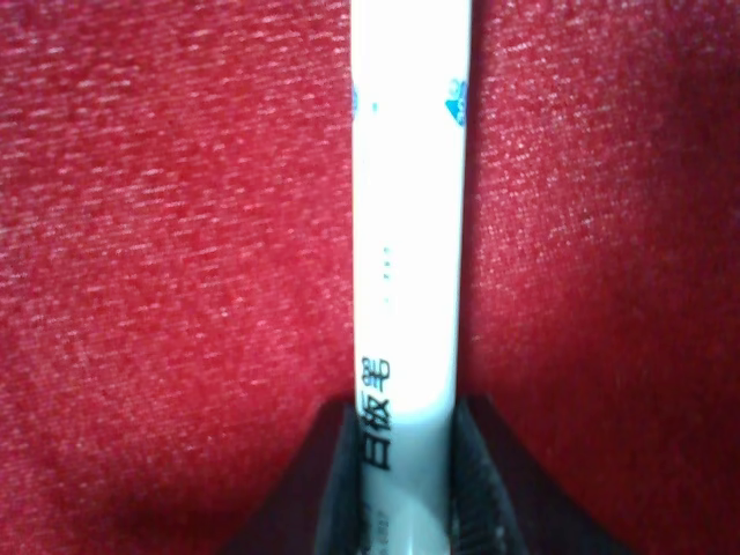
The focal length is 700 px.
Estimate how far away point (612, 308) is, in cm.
11.1
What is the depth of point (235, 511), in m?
0.115
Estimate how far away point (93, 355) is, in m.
0.112
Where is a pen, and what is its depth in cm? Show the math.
Position in the image: (411, 231)
Edge pixels: (354, 277), (459, 277)
Apparent span = 459 - 354 = 105 px
Physical span ≈ 1.5 cm
Distance = focal length * physical span / apparent span = 700 * 1.5 / 105 = 10.0 cm
